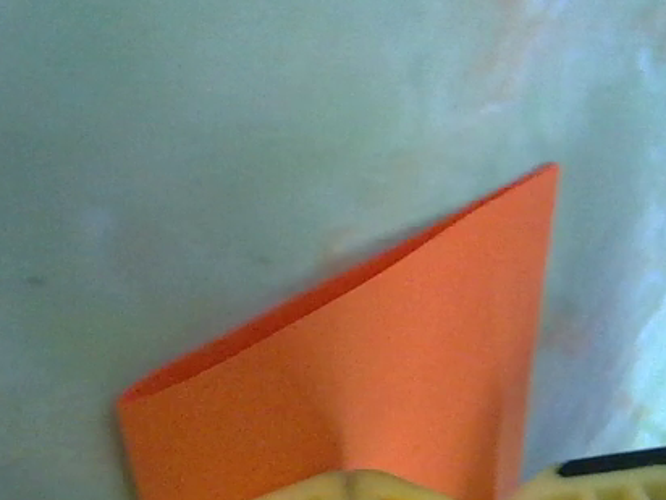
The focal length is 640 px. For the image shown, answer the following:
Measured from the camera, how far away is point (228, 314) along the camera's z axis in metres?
0.073

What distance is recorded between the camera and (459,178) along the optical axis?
10.2 centimetres

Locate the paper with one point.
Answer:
[392, 348]

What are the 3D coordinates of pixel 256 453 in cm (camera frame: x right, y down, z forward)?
(-1.0, 2.6, 8.2)

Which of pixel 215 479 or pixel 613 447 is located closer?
pixel 215 479

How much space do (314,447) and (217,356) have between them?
0.026 metres

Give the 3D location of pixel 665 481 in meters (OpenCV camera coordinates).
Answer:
(0.077, 0.054, 0.144)

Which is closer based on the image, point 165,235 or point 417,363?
point 165,235

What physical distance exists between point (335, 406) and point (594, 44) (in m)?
0.089

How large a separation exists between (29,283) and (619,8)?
12.5cm

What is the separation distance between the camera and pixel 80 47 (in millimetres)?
53

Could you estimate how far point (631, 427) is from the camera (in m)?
0.249

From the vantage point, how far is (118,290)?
6.2 centimetres

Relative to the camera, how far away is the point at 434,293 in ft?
0.344

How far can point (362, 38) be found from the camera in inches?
3.04

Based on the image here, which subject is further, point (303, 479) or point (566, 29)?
point (566, 29)

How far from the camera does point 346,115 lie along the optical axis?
79mm

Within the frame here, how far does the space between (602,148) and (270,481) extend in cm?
10.7
